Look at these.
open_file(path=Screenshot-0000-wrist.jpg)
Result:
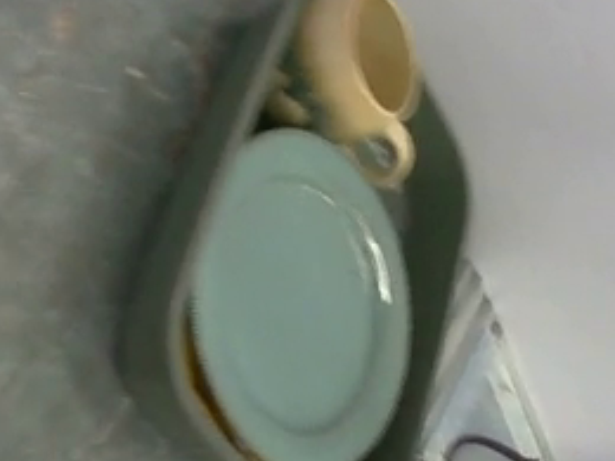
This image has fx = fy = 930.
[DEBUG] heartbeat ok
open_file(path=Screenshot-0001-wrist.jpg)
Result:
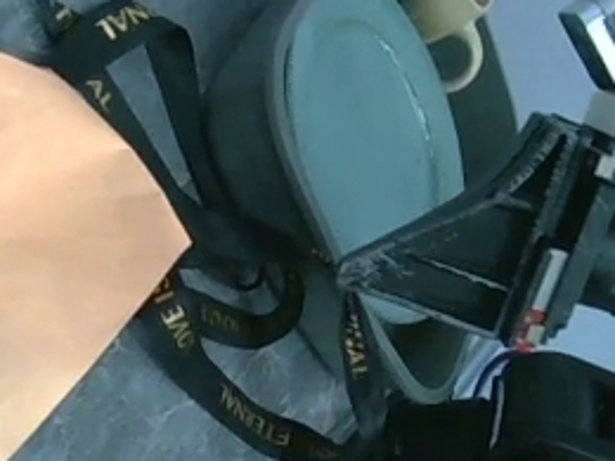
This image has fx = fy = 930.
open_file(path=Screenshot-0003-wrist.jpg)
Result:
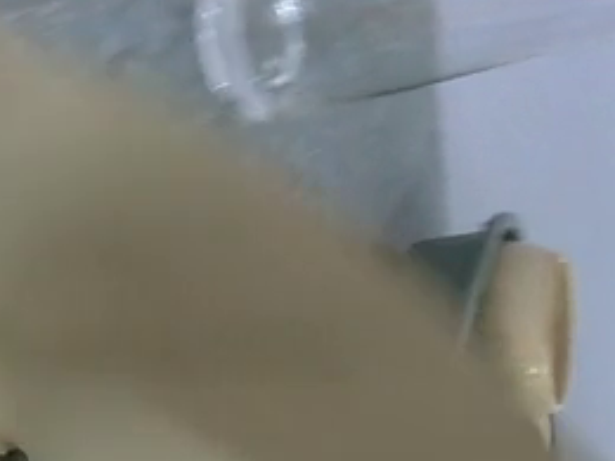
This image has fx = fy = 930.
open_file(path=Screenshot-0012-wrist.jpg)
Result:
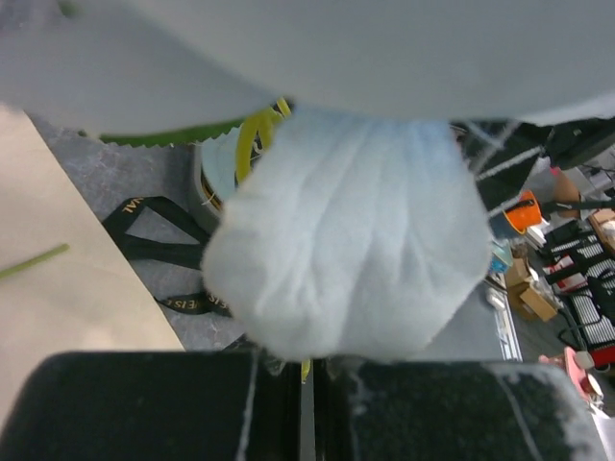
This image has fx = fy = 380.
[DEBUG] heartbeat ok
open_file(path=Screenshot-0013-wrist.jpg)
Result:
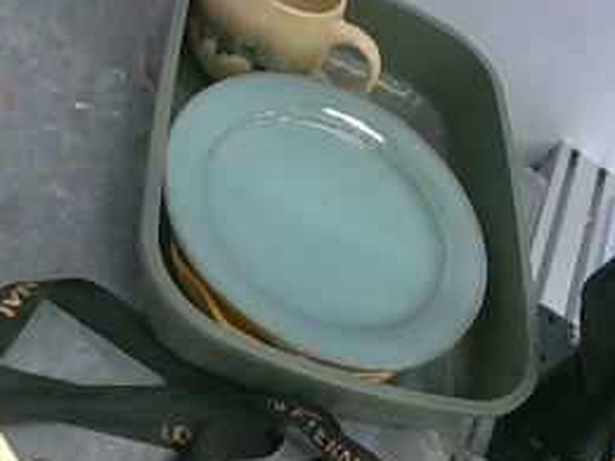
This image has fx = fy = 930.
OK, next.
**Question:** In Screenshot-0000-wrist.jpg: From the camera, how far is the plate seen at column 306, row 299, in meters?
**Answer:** About 0.61 m.

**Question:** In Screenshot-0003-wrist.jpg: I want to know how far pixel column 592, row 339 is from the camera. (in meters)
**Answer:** It's roughly 0.66 m from the lens.

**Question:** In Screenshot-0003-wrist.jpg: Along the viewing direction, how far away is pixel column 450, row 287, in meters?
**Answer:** It's 0.47 m away.

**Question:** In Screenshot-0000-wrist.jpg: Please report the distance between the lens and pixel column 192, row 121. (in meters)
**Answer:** It's about 0.60 m away.

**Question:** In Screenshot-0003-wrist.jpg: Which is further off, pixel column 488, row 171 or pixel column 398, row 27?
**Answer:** Pixel column 488, row 171, I'd say.

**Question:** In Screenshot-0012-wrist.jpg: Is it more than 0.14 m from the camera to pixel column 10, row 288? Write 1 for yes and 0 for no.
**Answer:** 1

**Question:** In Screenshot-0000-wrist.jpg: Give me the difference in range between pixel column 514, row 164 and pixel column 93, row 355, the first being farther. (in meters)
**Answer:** Roughly 0.31 m.

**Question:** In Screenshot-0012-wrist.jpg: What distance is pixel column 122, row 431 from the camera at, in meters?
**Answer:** 0.03 m from the camera.

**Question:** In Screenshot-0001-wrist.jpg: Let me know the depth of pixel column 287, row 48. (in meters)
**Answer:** Close to 0.52 m.

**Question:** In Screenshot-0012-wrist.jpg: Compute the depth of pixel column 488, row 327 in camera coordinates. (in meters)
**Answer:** The camera is 0.85 m from pixel column 488, row 327.

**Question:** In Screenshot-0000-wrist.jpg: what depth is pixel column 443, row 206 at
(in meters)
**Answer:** Its depth is about 0.76 m.

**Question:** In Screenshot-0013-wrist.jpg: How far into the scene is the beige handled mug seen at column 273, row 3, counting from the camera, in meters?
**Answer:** Looks like 0.61 m.

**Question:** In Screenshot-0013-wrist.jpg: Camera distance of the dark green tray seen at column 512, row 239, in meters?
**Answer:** About 0.63 m from the camera.

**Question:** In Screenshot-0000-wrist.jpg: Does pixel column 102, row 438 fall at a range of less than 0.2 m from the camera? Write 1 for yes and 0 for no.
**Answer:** 0

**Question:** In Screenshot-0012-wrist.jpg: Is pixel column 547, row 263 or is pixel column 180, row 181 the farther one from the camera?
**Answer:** Farther: pixel column 547, row 263

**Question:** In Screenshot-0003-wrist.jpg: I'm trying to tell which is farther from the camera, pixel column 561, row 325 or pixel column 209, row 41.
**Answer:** Pixel column 561, row 325, by depth.

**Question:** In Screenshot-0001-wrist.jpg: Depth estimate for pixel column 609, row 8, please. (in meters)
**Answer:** 0.42 m from the camera.

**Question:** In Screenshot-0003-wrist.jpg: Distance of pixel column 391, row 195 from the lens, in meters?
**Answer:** Close to 0.53 m.

